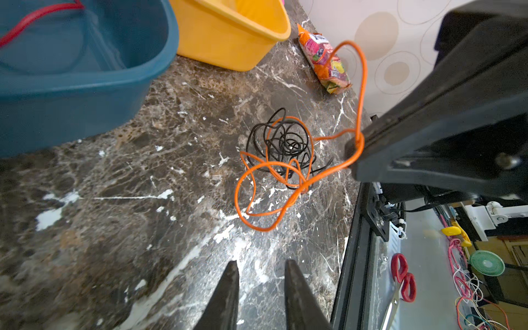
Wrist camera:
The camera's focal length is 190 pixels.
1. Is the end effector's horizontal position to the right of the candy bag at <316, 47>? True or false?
False.
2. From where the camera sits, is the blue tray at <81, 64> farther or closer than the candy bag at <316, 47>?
Closer.
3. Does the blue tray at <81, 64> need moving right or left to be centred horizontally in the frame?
Right.
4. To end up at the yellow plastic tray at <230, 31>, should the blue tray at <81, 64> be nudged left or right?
Right.
